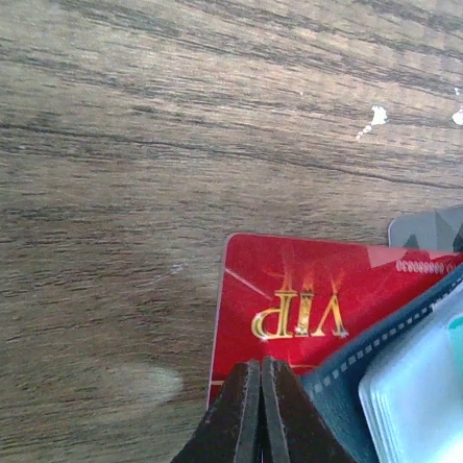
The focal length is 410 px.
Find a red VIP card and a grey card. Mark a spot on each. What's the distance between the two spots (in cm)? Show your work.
Red VIP card: pixel (297, 297), depth ≈ 10.3 cm
Grey card: pixel (457, 227), depth ≈ 12.9 cm
Offset in the image plane ≈ 5.6 cm
Depth offset = 12.9 − 10.3 = 2.6 cm
Total distance = √(offset in the image plane² + depth offset²) = √(5.6² + 2.6²) = 6.2 cm
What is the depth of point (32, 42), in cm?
7.3
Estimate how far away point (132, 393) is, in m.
0.09
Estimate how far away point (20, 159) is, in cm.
7.3
